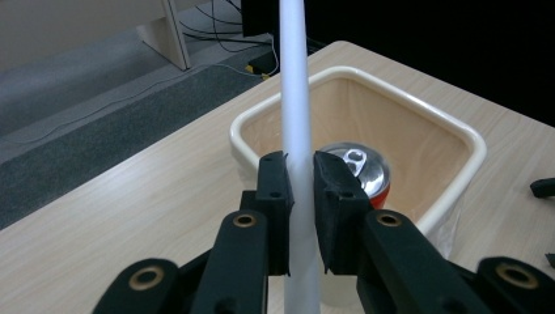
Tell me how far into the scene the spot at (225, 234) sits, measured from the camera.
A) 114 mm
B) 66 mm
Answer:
B
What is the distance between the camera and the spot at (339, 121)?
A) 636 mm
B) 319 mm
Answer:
B
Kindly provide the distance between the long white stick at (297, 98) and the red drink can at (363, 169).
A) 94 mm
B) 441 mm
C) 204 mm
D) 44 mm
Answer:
A
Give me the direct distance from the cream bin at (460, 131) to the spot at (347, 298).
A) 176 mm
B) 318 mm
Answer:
A
